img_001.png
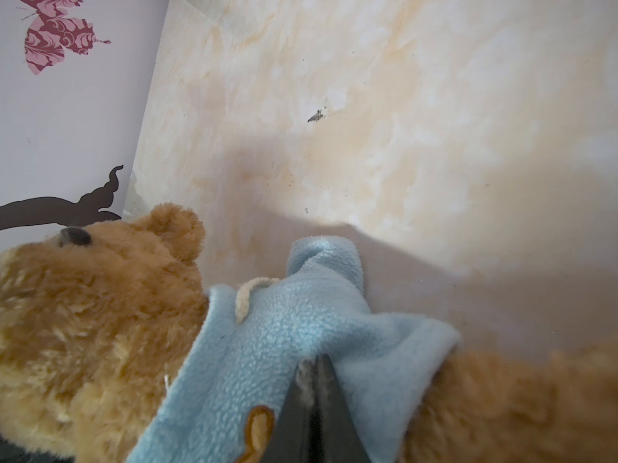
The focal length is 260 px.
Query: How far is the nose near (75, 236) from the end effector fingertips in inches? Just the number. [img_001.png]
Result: 4.3
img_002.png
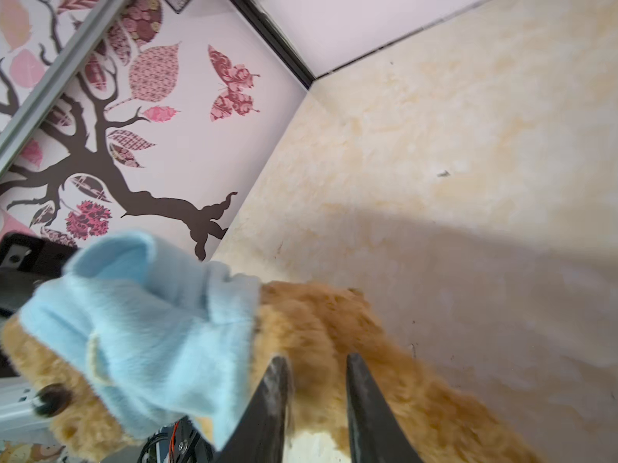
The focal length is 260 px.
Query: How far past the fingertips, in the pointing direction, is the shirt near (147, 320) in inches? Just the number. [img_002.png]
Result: 1.0
